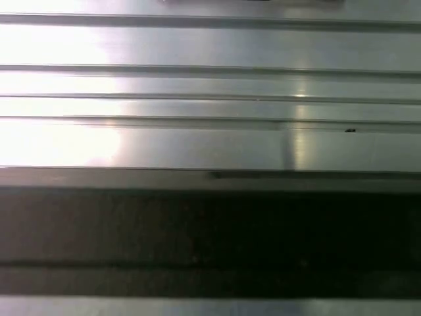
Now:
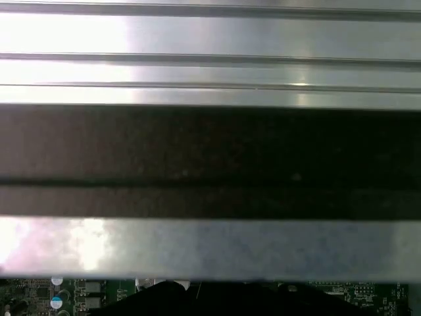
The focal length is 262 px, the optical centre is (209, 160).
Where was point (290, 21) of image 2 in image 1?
[291, 32]
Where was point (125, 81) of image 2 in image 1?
[124, 92]
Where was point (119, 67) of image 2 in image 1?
[118, 78]
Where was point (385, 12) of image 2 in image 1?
[387, 23]
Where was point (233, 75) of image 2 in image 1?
[234, 86]
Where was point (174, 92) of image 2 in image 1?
[174, 104]
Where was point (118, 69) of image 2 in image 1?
[117, 80]
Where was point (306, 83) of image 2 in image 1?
[306, 94]
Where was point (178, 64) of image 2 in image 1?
[178, 75]
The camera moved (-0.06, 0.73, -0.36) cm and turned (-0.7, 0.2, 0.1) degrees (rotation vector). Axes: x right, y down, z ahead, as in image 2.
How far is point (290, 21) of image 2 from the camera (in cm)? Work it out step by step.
In image 1: (291, 32)
Lens distortion: small
Without the rotation = (291, 32) rotated by (0.7, -0.2, -0.1) degrees = (290, 28)
Disparity in y = 28 - 21 = 7 px, too small to triangulate
Depth by eye: about 20.4 cm
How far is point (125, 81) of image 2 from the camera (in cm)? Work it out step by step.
In image 1: (124, 92)
Lens distortion: small
Without the rotation = (124, 92) rotated by (0.7, -0.2, -0.1) degrees = (123, 89)
Disparity in y = 89 - 81 = 8 px, too small to triangulate
Depth by eye: about 20.6 cm
